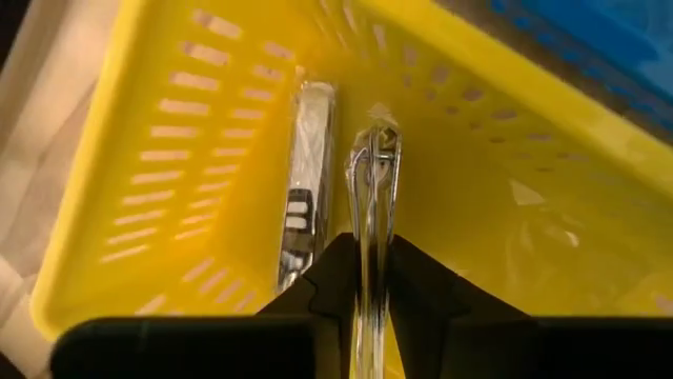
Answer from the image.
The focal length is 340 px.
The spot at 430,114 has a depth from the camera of 10.0 cm.
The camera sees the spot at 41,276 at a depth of 8.7 cm.
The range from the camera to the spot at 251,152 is 11.8 cm.
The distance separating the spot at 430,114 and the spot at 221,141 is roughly 6.4 cm.
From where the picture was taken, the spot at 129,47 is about 6.6 cm away.
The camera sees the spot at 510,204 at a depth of 10.2 cm.
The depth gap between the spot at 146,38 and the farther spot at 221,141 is 3.9 cm.
